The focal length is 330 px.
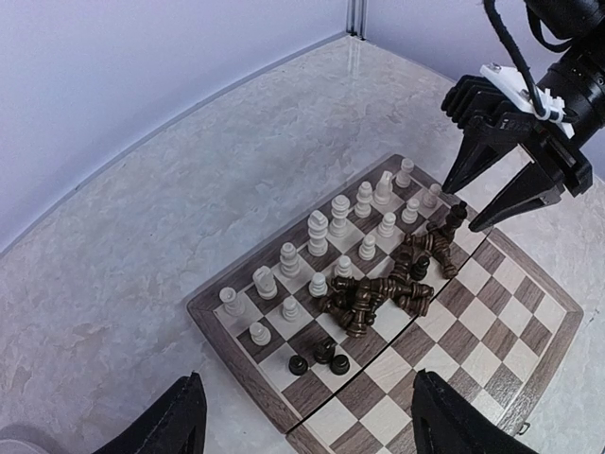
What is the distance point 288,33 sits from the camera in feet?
1.849

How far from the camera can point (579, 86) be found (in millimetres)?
155

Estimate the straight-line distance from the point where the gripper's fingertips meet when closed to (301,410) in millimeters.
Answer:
166

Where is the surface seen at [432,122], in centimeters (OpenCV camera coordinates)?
(18.9, -15.4, 45.0)

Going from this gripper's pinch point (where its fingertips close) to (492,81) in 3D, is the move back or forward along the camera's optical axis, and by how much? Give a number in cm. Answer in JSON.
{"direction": "forward", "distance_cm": 5.1}

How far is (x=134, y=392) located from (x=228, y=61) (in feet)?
1.664

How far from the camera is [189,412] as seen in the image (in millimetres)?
84

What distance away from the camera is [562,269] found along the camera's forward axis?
0.312 metres

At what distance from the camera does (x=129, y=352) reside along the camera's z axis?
0.284 metres

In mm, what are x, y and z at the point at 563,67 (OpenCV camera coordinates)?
(179, -110, 162)

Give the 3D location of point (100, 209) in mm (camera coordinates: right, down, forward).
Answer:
(-266, -24, 383)

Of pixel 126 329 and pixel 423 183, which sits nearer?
pixel 126 329

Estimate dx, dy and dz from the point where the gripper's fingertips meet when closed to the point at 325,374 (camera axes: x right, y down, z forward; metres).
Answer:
(0.016, 0.066, 0.155)

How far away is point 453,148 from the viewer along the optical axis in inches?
16.55

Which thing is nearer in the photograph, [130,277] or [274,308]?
[274,308]

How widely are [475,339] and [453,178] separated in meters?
0.141

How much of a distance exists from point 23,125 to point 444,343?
21.58 inches

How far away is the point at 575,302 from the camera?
0.264 m

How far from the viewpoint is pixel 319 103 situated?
47.7cm

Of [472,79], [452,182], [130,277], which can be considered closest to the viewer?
[472,79]

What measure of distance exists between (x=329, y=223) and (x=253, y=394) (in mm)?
174

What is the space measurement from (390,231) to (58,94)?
44.8cm

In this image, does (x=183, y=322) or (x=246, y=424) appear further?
(x=183, y=322)

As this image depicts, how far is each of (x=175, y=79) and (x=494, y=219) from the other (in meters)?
0.477

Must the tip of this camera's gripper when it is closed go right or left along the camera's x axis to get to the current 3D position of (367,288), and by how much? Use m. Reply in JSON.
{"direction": "right", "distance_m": 0.049}

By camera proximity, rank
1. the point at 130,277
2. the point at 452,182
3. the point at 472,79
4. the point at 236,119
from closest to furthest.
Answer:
the point at 472,79 → the point at 452,182 → the point at 130,277 → the point at 236,119

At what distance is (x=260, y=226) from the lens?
1.178 ft
